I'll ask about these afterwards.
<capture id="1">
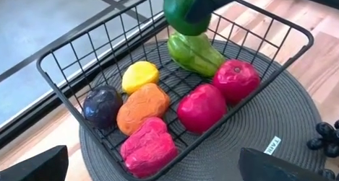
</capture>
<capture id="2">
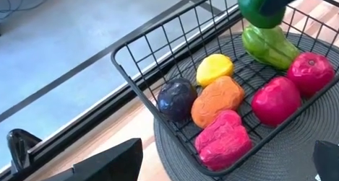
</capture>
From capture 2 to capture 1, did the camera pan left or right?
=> right
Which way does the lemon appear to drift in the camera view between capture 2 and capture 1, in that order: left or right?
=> left
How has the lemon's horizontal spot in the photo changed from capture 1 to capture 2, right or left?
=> right
